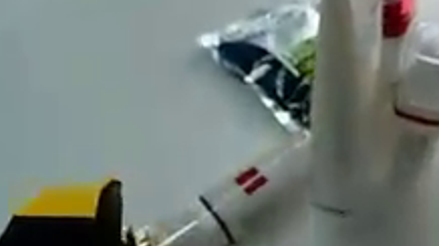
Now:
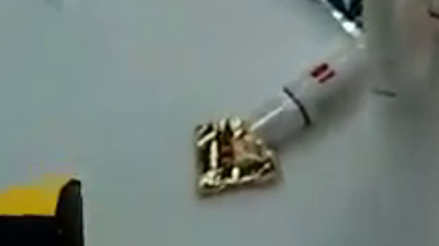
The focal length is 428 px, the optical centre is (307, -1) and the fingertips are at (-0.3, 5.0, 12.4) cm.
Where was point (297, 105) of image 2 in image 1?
[217, 220]
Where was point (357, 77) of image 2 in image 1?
[293, 186]
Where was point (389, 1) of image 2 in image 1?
[348, 87]
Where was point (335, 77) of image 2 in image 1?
[266, 185]
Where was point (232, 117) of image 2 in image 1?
[136, 226]
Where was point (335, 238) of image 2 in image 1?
out of view
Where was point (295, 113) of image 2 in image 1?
[213, 231]
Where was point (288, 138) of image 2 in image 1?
out of view
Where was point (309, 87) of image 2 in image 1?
[232, 200]
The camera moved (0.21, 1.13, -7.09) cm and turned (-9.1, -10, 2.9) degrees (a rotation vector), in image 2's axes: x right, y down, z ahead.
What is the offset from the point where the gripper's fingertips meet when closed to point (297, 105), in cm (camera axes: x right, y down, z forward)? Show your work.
In image 1: (217, 220)
Lens distortion: too large to triangulate
Depth by eye ≈ 30.5 cm
Right of the camera = (x - centre x) · depth / focal length = (297 - 307) · 30.5 / 428 = -0.7 cm
Down from the camera = (y - centre y) · depth / focal length = (105 - (-1)) · 30.5 / 428 = 7.6 cm
Offset = (right, down, depth) - fingertips = (-0.7, 7.6, 30.5) - (-0.3, 5.0, 12.4) = (-0.4, 2.6, 18.1) cm
Would the fingertips close on that exact spot? no
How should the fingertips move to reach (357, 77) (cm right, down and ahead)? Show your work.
In image 1: (293, 186)
Lens distortion: too large to triangulate
Depth by eye ≈ 32.4 cm
Right of the camera = (x - centre x) · depth / focal length = (357 - 307) · 32.4 / 428 = 3.8 cm
Down from the camera = (y - centre y) · depth / focal length = (77 - (-1)) · 32.4 / 428 = 5.9 cm
Offset = (right, down, depth) - fingertips = (3.8, 5.9, 32.4) - (-0.3, 5.0, 12.4) = (4.1, 0.9, 20.0) cm
Would the fingertips close on that exact spot? no
